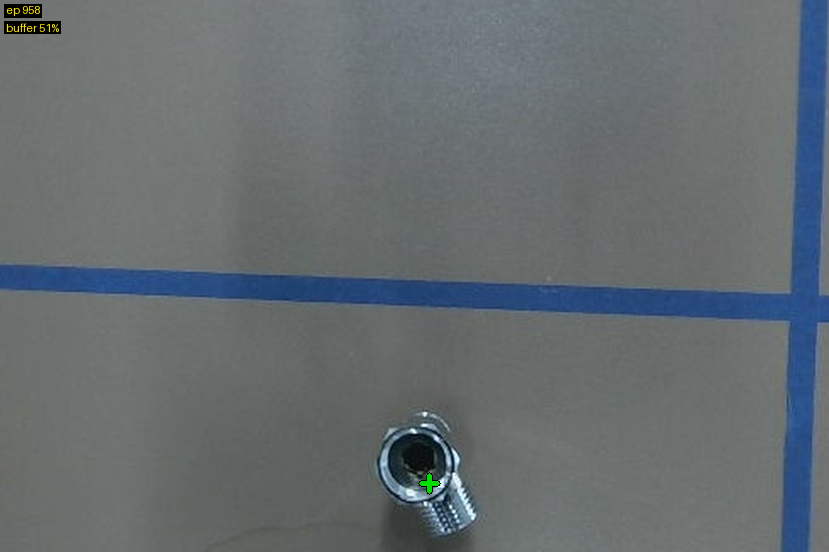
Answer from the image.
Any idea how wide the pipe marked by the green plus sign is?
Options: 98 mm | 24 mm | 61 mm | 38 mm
24 mm
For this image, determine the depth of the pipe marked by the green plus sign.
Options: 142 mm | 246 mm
246 mm
